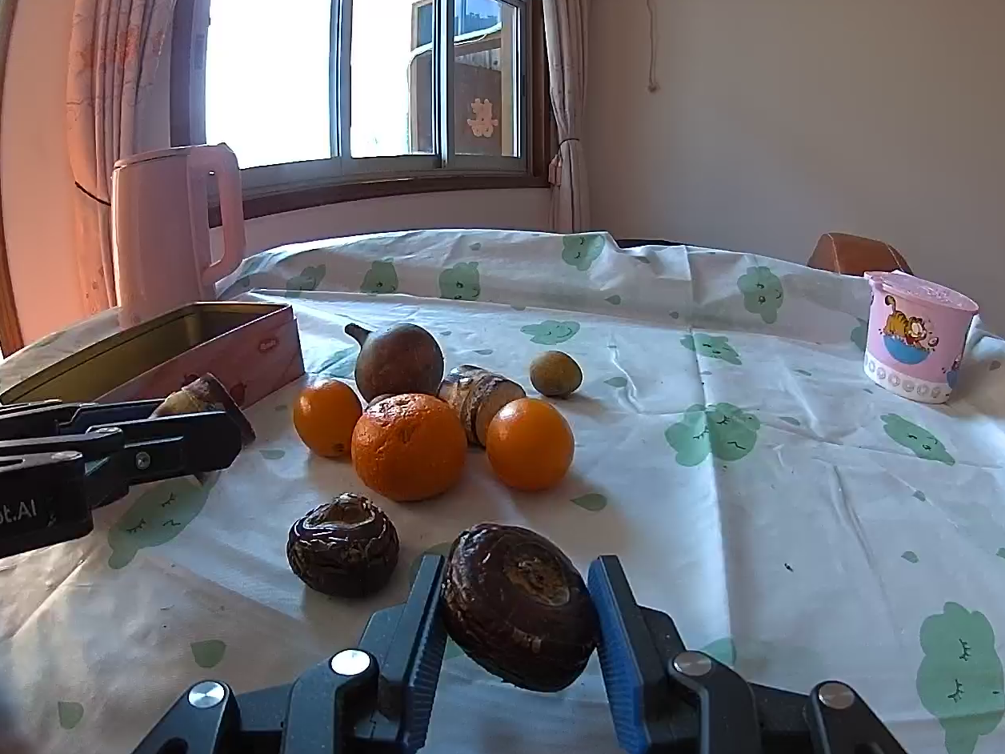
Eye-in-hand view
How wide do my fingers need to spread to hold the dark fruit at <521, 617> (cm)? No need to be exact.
4 cm

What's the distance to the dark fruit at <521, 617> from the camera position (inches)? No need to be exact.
4 in

